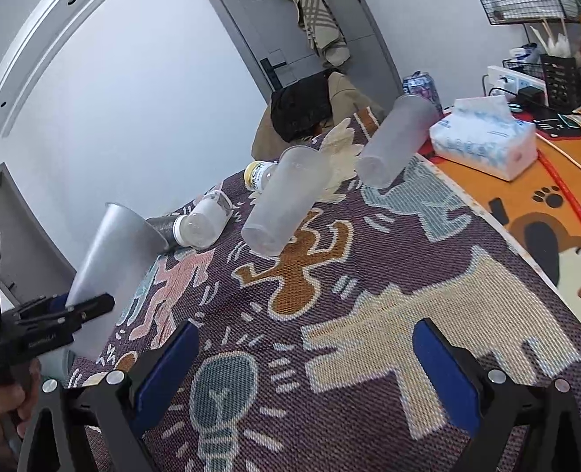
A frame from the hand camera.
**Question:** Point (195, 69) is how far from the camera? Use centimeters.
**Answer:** 145.9 cm.

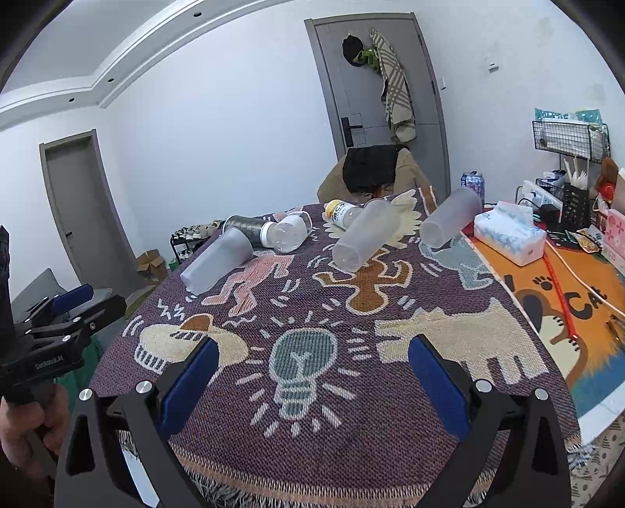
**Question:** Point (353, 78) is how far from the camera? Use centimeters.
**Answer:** 135.6 cm.

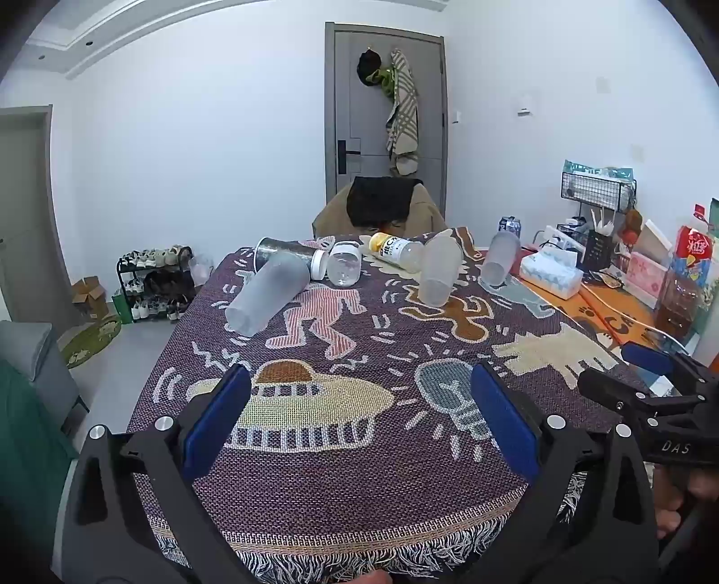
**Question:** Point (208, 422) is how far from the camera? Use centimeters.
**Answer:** 7.0 cm.

